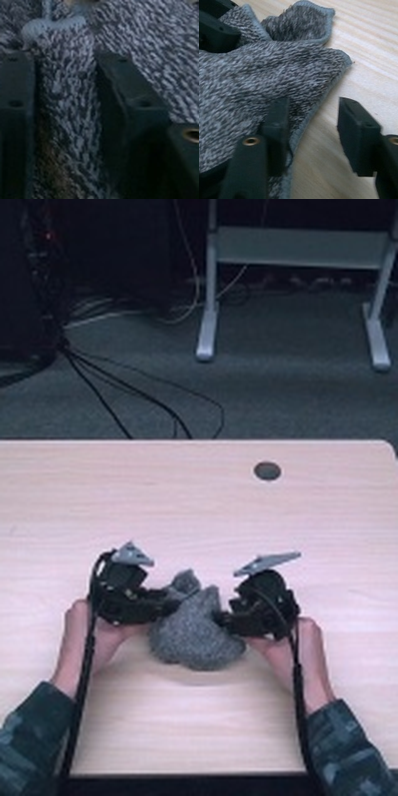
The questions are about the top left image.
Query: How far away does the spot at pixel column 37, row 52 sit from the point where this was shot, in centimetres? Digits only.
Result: 10.0
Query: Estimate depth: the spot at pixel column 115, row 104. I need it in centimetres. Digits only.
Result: 8.4
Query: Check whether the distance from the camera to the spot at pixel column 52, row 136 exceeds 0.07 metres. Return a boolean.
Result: True
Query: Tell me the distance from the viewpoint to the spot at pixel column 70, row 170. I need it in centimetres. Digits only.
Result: 9.1
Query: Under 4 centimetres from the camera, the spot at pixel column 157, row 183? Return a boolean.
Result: False
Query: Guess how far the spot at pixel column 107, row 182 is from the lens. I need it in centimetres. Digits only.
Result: 9.1
